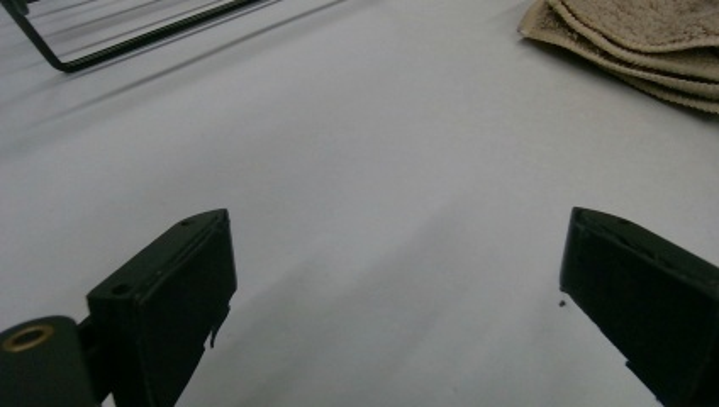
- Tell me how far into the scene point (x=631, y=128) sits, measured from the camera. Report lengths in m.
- 0.185m.
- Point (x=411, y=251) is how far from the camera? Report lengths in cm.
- 13.9cm.
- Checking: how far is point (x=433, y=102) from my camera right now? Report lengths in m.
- 0.183m.
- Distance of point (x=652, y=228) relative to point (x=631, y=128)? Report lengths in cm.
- 6.0cm.
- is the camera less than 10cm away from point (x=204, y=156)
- No.
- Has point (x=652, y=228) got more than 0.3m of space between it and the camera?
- No.
